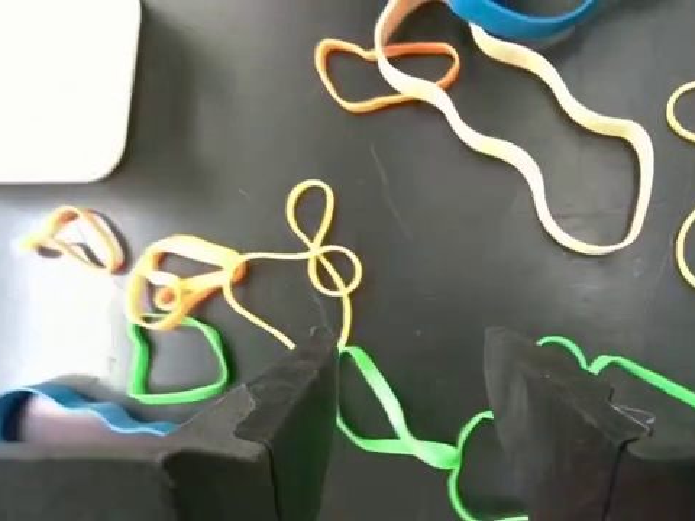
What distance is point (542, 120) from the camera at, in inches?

8.0 inches

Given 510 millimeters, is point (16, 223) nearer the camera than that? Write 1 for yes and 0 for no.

1

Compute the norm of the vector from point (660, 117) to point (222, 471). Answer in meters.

0.217 meters

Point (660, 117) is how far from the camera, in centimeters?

18.8 centimeters

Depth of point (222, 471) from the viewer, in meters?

0.046 meters

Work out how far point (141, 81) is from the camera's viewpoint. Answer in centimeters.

28.4 centimeters

